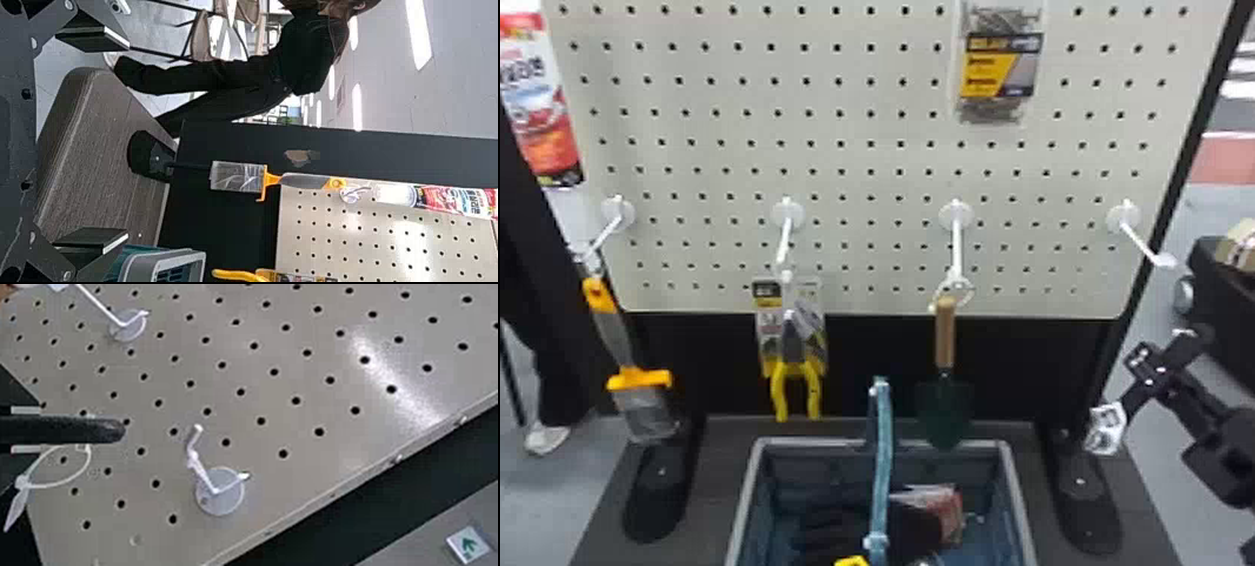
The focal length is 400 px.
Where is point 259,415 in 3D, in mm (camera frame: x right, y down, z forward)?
(7, -7, 297)

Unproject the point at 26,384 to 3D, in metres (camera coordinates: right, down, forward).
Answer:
(-0.202, -0.036, 0.344)

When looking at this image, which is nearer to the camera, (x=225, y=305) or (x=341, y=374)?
(x=341, y=374)

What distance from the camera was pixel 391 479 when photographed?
29.4 cm

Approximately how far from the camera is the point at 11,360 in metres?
0.36

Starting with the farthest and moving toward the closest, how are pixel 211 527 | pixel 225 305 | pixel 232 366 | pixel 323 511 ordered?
1. pixel 225 305
2. pixel 232 366
3. pixel 323 511
4. pixel 211 527

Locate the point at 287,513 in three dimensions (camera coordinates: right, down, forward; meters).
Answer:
(0.024, 0.057, 0.267)

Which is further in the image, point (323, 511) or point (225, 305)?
point (225, 305)

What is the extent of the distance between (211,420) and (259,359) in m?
0.06

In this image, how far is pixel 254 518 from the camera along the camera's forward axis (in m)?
0.27

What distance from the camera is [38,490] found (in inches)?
11.78

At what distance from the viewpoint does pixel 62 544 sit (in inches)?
10.95

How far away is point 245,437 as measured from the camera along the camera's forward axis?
0.29m

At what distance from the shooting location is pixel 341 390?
0.973ft

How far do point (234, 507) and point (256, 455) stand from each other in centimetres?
4.0

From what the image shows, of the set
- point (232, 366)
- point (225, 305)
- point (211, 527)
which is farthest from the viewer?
point (225, 305)

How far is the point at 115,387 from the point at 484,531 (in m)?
0.29

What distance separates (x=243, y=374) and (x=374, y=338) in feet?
0.33

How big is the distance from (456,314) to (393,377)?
69 mm

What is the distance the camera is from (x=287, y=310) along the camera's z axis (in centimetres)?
33.1

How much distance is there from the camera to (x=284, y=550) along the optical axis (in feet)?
0.93

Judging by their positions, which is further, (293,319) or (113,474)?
(293,319)

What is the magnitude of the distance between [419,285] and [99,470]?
283 millimetres
